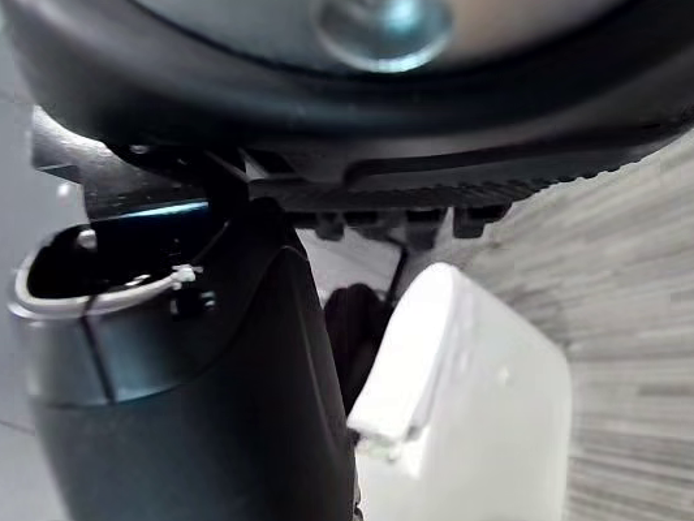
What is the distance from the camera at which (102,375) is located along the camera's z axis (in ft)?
0.169

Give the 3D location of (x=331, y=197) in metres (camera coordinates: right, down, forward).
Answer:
(-0.003, -0.014, 0.086)

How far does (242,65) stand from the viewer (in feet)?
0.162

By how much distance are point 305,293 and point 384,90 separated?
3.9cm

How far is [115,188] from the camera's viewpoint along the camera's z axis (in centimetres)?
6.5

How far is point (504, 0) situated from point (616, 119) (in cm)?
2.7

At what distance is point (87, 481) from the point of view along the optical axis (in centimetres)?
5.8

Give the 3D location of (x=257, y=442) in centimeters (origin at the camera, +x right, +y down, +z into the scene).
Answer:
(-1.4, 2.9, 6.2)

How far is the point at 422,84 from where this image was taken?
2.04 inches

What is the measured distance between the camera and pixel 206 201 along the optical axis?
64 millimetres

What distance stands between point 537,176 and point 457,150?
0.019 m

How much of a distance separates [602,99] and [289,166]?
0.049 metres

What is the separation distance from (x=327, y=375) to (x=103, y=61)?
0.063 meters

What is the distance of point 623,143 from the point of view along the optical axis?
0.059 meters

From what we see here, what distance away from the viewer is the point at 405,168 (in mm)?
63

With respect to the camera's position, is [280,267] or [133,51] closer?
[133,51]

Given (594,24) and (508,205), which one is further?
(508,205)

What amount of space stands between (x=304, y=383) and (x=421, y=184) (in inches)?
1.63

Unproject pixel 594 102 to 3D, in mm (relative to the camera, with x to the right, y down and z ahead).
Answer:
(34, -22, 53)

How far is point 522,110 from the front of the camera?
0.054 metres

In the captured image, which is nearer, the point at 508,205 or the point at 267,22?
the point at 267,22
